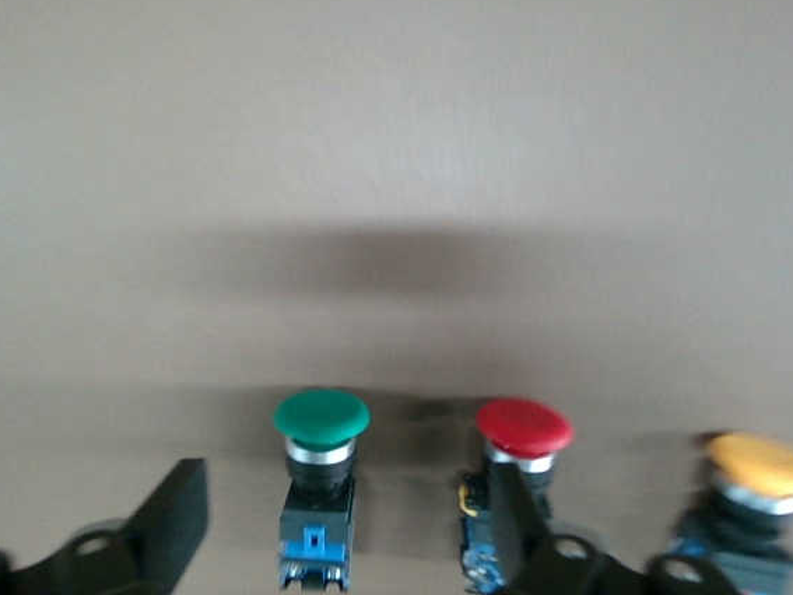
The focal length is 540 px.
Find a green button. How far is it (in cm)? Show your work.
Location: (320, 485)
Edge pixels: (315, 590), (323, 390)
Span in the image = sqrt((323 - 315)**2 + (590 - 390)**2) = 200 px
Real span ~ 8.4 cm
Depth = focal length * real span / span in the image = 540 * 8.4 / 200 = 22.7 cm
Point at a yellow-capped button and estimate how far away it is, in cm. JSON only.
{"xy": [765, 485], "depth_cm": 21.8}
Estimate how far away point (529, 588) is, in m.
0.09
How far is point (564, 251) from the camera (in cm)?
23.3
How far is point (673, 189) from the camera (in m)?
0.23
